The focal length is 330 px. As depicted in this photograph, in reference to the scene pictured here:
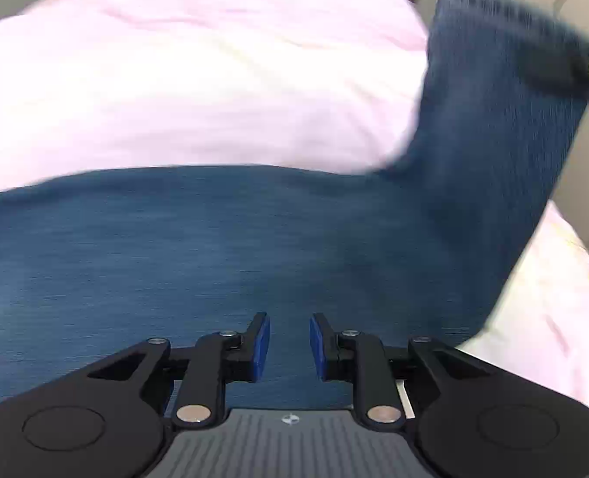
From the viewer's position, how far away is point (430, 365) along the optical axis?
0.256ft

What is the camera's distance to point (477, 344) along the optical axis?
243mm

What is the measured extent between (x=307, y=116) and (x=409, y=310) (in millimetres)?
269

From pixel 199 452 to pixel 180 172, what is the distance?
27.7 centimetres

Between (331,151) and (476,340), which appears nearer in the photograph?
(476,340)

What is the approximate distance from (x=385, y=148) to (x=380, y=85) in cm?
17.6

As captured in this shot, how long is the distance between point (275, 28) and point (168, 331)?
0.57m

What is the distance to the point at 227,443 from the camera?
0.05m

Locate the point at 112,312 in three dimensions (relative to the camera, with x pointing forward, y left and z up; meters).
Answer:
(0.201, 0.132, -0.053)

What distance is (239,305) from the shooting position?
234mm

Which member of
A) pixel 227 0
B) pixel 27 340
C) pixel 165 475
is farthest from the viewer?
pixel 227 0

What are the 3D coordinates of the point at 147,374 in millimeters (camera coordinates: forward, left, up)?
(72, 38, -35)

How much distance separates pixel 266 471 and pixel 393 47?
78.2 cm

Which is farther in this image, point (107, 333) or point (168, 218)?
point (168, 218)

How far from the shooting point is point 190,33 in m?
0.46

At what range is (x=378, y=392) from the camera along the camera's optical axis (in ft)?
0.22

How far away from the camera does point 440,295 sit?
263 mm

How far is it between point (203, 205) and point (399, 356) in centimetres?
22.8

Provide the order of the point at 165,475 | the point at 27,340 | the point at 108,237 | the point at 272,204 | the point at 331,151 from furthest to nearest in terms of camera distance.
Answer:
the point at 331,151 > the point at 272,204 > the point at 108,237 > the point at 27,340 > the point at 165,475

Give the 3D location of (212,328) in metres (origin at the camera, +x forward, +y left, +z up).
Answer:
(0.218, 0.059, -0.064)

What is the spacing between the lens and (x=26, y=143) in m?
0.26

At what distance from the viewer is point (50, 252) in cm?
20.9

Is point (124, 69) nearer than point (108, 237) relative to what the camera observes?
No
